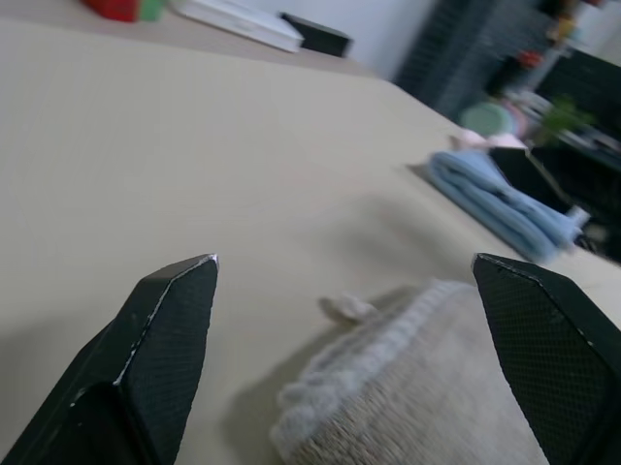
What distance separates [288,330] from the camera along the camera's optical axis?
166 mm

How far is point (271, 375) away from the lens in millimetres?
143

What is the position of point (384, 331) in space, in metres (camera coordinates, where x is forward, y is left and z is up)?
(0.163, -0.031, -0.041)

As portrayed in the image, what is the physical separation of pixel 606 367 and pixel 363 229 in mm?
210

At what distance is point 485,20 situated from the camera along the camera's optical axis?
0.942 m

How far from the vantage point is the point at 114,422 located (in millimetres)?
58

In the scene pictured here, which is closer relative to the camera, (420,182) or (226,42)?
(420,182)

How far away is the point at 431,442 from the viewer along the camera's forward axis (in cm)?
12.1

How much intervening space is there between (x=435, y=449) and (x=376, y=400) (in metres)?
0.023

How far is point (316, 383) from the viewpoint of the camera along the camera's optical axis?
0.131 m

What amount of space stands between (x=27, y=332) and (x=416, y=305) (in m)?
0.156

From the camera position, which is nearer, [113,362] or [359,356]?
[113,362]

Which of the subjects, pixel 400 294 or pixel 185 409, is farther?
pixel 400 294

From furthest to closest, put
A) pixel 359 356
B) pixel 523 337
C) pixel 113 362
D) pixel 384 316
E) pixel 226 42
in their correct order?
pixel 226 42 → pixel 384 316 → pixel 359 356 → pixel 523 337 → pixel 113 362

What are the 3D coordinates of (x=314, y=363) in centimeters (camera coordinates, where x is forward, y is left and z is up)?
(15.0, -0.1, -5.1)

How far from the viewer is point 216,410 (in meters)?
0.125

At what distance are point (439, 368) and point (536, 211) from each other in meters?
0.286

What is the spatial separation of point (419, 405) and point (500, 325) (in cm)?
5.6

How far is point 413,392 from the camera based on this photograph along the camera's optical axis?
135 mm

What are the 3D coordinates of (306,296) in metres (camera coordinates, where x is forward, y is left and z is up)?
(0.188, 0.002, -0.031)

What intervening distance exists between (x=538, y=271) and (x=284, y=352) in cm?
10.4

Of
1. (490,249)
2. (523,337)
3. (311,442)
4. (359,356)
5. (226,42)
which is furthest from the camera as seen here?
(226,42)

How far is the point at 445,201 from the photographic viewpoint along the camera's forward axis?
38.6 cm
